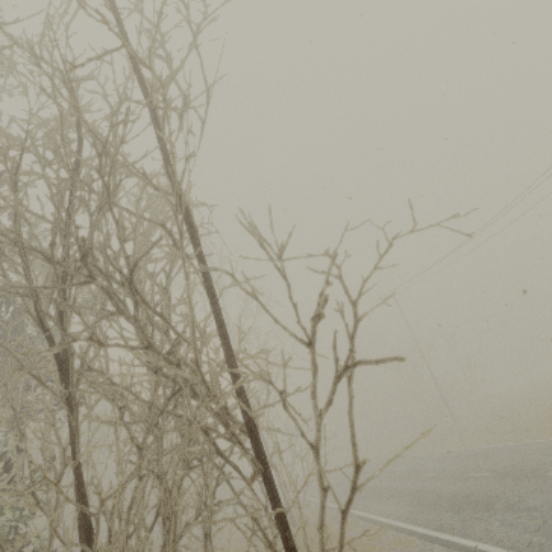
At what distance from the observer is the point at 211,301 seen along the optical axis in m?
4.81

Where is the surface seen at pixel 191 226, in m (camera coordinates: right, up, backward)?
(-0.85, 0.53, -5.05)

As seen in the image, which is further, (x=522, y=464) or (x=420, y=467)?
(x=420, y=467)

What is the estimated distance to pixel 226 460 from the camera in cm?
440

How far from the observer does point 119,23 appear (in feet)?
18.0

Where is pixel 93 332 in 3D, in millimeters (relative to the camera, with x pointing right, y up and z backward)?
(-1512, -455, -4204)

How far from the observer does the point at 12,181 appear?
493 cm

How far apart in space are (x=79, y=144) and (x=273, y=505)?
4.38 m

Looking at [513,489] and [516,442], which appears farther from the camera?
[516,442]

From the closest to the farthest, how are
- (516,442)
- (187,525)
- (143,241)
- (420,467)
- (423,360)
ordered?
(187,525) < (143,241) < (516,442) < (420,467) < (423,360)

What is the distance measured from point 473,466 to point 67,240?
19.5m

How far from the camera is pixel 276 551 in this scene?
416 centimetres

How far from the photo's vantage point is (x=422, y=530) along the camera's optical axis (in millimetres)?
14771

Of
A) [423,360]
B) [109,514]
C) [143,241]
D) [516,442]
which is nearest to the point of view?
[109,514]

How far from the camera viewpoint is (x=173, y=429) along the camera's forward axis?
4887 mm

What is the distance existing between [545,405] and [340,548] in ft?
97.5

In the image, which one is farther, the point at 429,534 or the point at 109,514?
the point at 429,534

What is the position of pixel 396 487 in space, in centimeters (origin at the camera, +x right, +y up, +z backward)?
(567, -969, -2300)

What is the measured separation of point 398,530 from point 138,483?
14.9 metres

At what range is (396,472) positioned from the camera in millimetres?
27641

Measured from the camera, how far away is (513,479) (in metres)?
15.1
